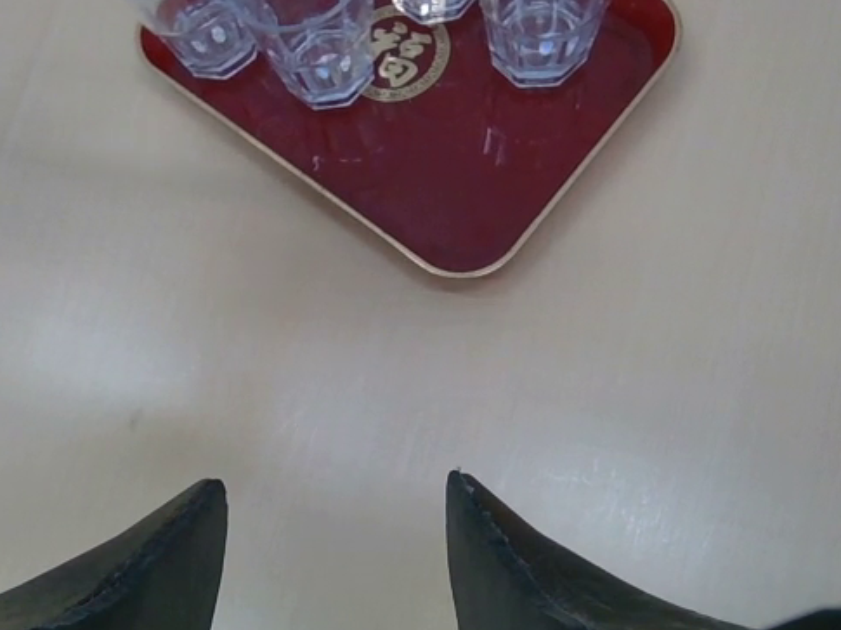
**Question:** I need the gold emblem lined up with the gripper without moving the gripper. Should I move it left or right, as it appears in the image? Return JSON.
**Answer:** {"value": "left"}

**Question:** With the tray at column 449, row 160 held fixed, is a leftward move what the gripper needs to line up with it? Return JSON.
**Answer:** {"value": false}

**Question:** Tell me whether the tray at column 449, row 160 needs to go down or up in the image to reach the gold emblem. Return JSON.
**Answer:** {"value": "up"}

